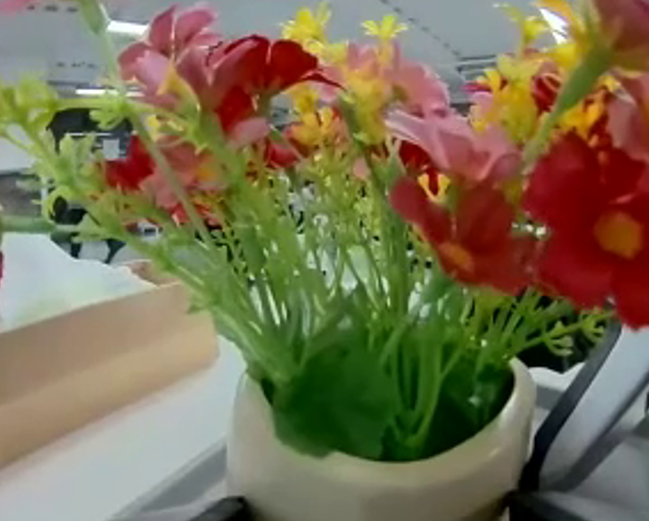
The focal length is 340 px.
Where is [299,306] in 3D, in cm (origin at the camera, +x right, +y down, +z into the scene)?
(-0.7, 1.3, 9.8)

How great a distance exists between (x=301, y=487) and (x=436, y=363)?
0.168 ft

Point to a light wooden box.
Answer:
[56,379]

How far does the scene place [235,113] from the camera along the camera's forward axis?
90 millimetres

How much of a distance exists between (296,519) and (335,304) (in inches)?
2.50

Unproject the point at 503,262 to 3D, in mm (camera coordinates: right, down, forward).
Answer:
(38, -1, 69)

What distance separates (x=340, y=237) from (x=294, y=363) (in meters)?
0.04

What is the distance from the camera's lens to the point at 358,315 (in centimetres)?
9.4

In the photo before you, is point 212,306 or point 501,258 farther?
point 212,306

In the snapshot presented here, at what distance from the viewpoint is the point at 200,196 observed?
93 millimetres

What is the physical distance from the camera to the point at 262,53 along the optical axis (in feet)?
0.29

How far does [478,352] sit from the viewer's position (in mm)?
92

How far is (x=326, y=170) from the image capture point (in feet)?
0.33

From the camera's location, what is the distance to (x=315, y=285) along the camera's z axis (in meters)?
0.10

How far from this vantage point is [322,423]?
0.09m

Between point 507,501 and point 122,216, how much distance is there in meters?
0.14
